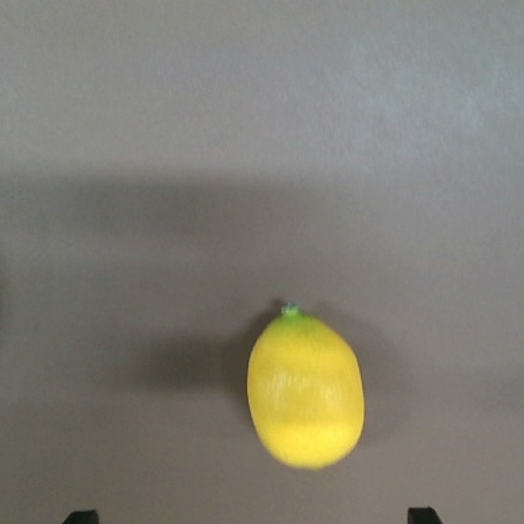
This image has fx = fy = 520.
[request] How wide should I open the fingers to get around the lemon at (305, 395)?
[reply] 5.9 cm
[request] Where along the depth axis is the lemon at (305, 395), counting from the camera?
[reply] 26.1 cm
